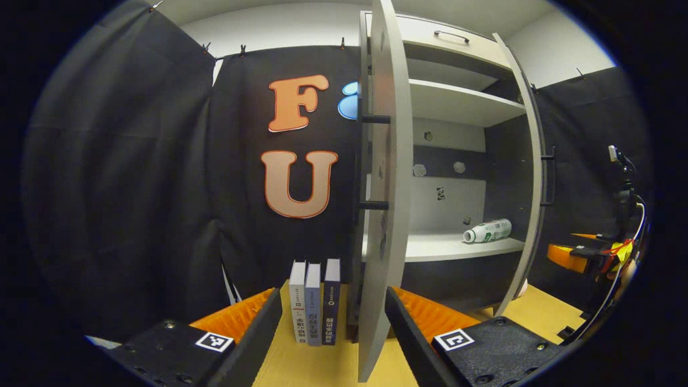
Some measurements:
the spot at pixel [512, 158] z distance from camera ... 52.5 cm
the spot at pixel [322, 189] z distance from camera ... 83.2 cm
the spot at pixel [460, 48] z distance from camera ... 38.6 cm
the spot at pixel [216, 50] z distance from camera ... 70.4 cm
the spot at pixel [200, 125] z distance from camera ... 68.5 cm
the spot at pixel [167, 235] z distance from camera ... 54.6 cm
